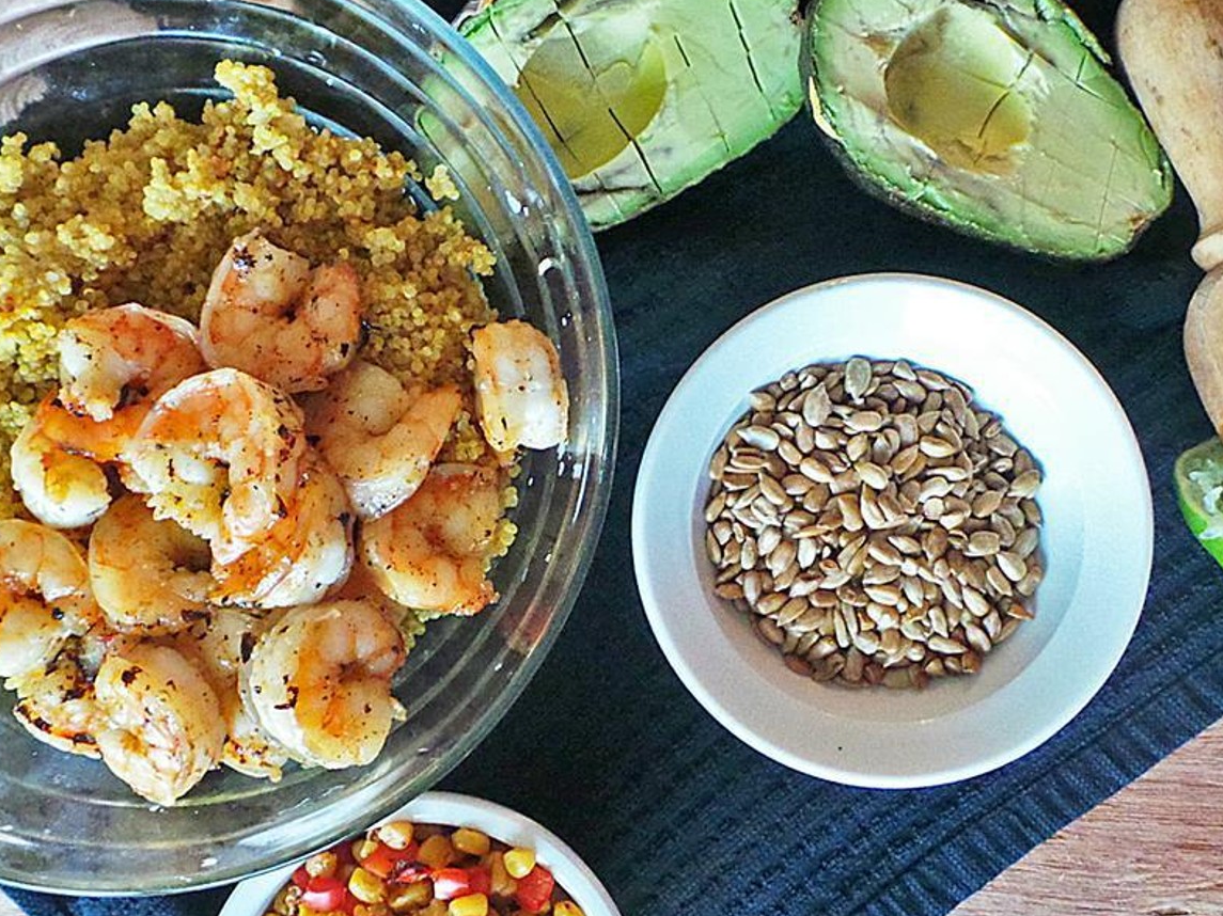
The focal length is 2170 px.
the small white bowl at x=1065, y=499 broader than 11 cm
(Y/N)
Y
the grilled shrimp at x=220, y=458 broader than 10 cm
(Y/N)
N
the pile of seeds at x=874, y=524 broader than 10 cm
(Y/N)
N
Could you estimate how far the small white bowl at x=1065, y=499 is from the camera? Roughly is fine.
around 57 cm
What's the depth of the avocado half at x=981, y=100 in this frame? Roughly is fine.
around 57 cm
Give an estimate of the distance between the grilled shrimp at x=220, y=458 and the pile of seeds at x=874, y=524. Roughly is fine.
around 18 cm
